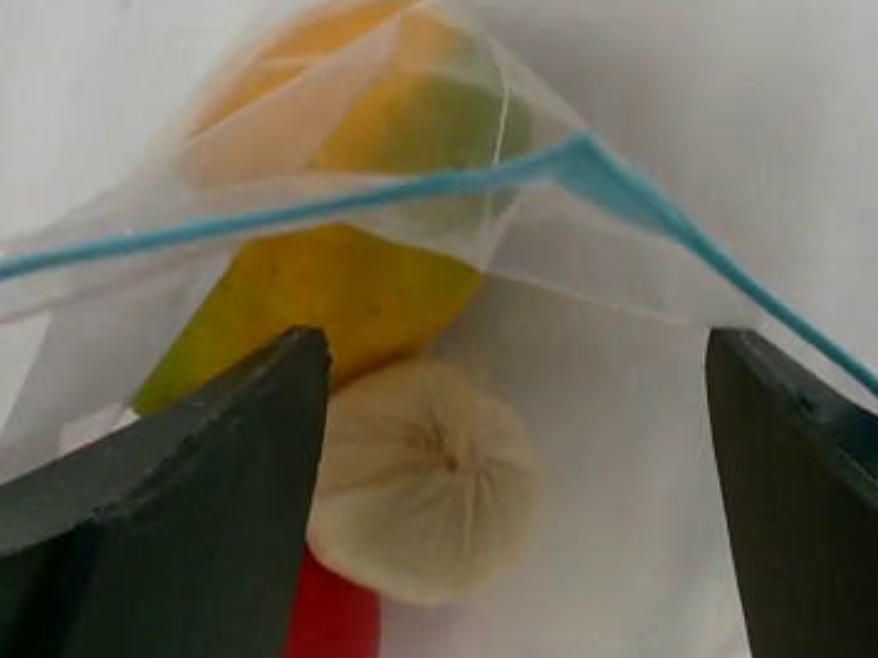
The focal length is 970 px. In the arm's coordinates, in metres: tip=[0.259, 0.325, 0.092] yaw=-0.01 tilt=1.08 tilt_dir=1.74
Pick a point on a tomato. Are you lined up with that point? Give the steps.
Tomato: at (332, 636)
Spot straight below the gripper: (621, 358)
Error right in the image ≈ -0.049 m
Error up in the image ≈ -0.055 m
Image right, in the arm's axes = (cos(yaw), sin(yaw)) = (cos(-0.01), sin(-0.01)) = (1.000, -0.010)
Image up, in the arm's axes = (-sin(yaw), cos(yaw)) = (0.010, 1.000)
Move = error right * image right + error up * image up = -0.049 * (1.000, -0.010) + (-0.055) * (0.010, 1.000) = (-0.050, -0.055) m
Goal = tip + move = (0.259, 0.325) + (-0.050, -0.055) = (0.209, 0.270) m
Length of the move = sqrt((-0.050)^2 + (-0.055)^2) = 0.074 m
Lined up (within 0.02 m)? 0.074 >= 0.02, so no
